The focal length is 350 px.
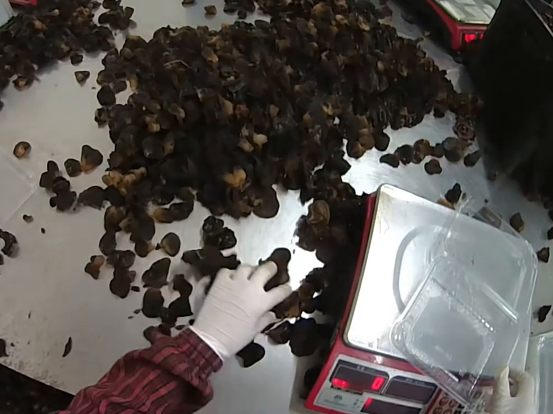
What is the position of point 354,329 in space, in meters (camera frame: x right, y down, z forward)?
(0.092, 0.139, 0.371)

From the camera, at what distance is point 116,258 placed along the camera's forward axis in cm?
45.7

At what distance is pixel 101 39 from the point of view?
2.191ft

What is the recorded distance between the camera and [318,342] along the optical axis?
0.458 metres

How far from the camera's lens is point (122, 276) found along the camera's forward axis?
1.477ft

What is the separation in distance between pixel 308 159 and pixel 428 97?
35.9cm

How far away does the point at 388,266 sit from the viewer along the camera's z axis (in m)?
0.411

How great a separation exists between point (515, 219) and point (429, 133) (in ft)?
0.848

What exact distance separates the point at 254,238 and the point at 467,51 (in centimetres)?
85.2

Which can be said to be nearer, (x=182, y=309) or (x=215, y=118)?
(x=182, y=309)

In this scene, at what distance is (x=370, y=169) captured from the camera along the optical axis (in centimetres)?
61.3

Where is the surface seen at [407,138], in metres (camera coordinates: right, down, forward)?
(0.269, -0.136, 0.658)

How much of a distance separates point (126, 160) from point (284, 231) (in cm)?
27.3

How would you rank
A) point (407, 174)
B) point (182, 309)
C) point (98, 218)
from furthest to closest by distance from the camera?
point (407, 174)
point (98, 218)
point (182, 309)

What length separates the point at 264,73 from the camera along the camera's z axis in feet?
1.989

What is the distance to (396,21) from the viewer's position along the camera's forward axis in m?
0.853

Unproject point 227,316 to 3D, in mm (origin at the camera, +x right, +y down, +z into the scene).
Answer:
(-54, 126, 380)

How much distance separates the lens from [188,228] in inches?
20.02

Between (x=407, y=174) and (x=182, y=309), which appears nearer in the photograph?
(x=182, y=309)

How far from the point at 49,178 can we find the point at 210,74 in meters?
0.342

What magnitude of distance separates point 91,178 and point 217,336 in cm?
34.9

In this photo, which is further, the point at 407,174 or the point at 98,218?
the point at 407,174

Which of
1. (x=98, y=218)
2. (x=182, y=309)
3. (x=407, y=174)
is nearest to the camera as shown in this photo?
(x=182, y=309)
